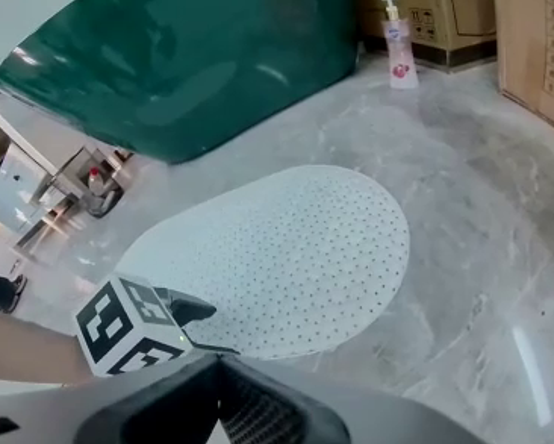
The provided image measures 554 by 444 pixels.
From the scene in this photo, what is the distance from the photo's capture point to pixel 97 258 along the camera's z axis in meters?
0.60

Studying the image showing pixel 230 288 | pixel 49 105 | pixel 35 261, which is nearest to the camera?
pixel 230 288

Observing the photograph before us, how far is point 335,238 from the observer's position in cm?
35.7

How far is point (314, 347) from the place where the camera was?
0.26 m

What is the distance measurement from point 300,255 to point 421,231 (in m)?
0.18

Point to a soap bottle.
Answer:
[398,34]

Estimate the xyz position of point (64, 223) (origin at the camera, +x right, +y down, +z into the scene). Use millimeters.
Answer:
(-1339, -16, 1061)

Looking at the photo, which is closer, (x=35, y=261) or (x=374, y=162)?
(x=374, y=162)

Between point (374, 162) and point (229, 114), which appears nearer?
point (374, 162)

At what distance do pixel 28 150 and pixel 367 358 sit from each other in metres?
1.27

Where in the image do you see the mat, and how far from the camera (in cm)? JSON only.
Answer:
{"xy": [276, 253], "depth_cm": 37.5}

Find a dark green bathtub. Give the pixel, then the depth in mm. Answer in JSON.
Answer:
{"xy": [183, 34], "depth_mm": 454}

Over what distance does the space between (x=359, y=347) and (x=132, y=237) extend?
2.110 feet

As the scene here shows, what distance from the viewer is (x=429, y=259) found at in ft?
0.95

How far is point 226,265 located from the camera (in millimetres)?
395

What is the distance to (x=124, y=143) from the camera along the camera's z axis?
2.086ft

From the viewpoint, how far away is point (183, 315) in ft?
0.94

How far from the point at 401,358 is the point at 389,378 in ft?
0.08

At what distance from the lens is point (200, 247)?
45.1 centimetres

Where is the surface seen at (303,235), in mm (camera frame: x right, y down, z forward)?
(44, 22, 382)
